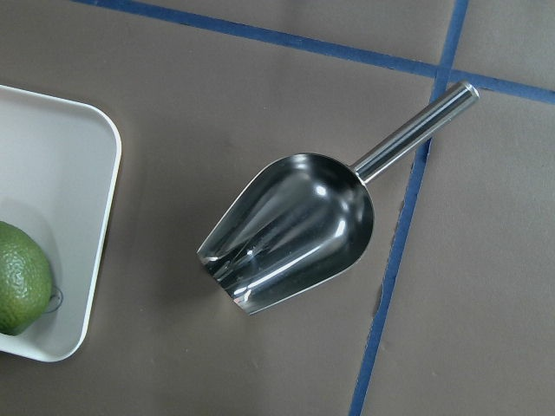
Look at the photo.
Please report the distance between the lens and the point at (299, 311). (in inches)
Maybe 13.5 in.

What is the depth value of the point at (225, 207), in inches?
Close to 13.4 in.

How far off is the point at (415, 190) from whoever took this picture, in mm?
329 mm, roughly.

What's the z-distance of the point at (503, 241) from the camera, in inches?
Approximately 12.9 in.

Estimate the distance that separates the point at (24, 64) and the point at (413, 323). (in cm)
Looks like 39.4 cm.

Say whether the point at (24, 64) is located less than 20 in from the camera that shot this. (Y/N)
Y

